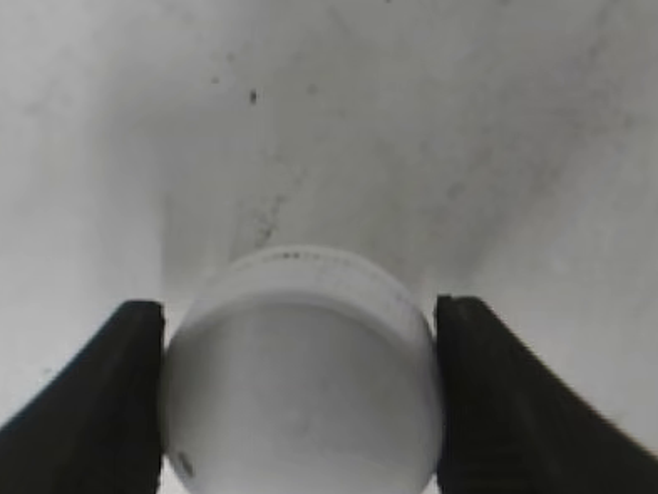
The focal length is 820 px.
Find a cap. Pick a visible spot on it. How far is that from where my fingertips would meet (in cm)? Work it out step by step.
Where the fingertips would meet: pixel (302, 359), depth ≈ 12.1 cm
Cap: pixel (302, 394), depth ≈ 10.7 cm
Forward = object depth - fingertip depth = 10.7 - 12.1 = -1.4 cm
Right of the fingertips ≈ 0.0 cm
Down from the fingertips ≈ 0.2 cm
Total distance = √(forward² + right² + down²) = √((-1.4)² + 0.0² + 0.2²) = 1.4 cm
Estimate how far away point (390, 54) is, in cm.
12.3
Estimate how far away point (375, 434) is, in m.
0.107
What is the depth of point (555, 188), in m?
0.128
